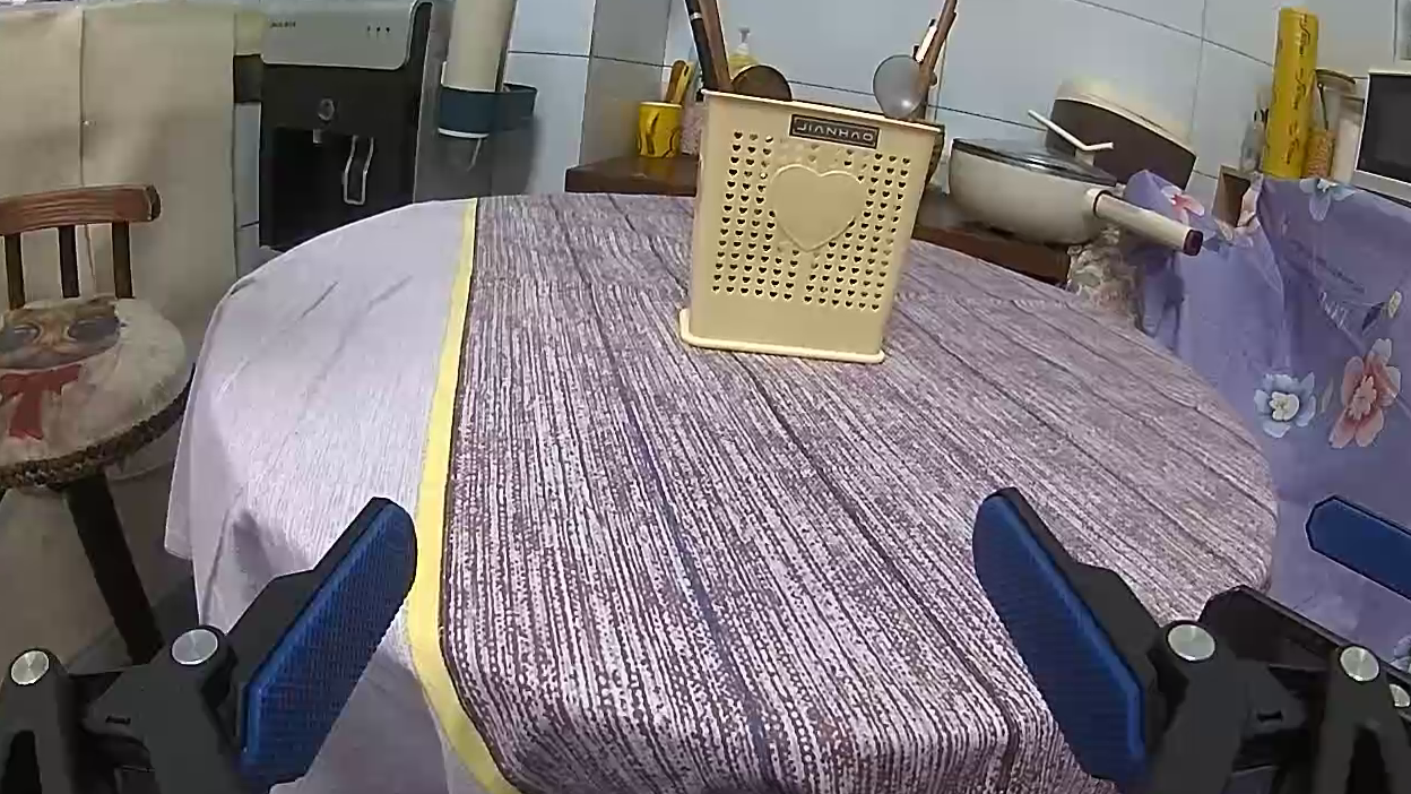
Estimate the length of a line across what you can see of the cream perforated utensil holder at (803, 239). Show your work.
Real span ≈ 13.2 cm
Edge pixels: (696, 217), (909, 243)
Span in the image = √((909 - 696)² + (243 - 217)²) = 215 px
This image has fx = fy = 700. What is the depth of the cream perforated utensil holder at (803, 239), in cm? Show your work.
Distance = focal length · real span / span in the image = 700 · 13.2 / 215 = 43.0 cm
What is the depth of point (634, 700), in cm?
17.0
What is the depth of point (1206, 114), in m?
1.180
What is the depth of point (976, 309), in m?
0.585
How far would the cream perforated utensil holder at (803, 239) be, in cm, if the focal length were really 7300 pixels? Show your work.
Distance = focal length · real span / span in the image = 7300 · 13.2 / 215 = 448.2 cm
